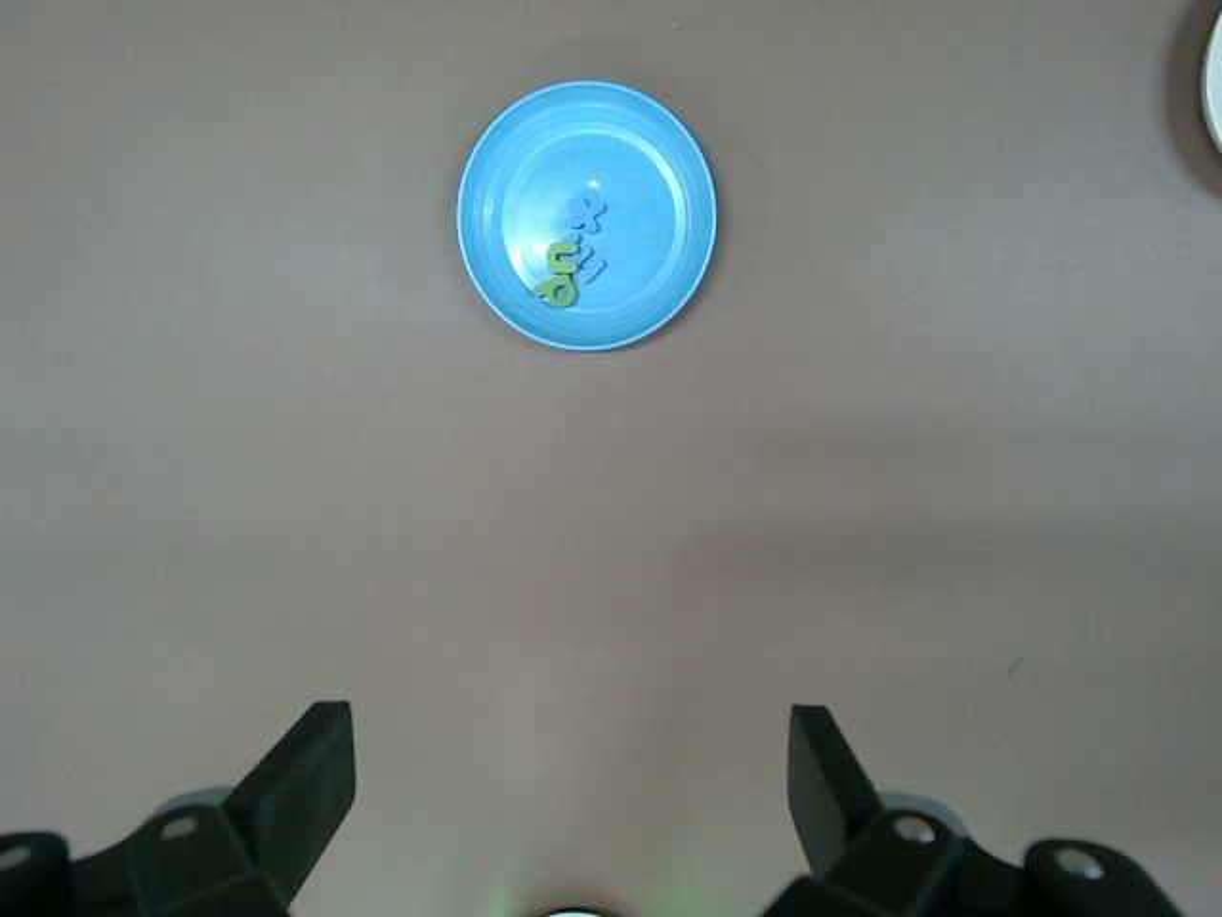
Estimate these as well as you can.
The width of the blue plate is 199 mm.
In camera coordinates, the blue plate has a depth of 581 mm.
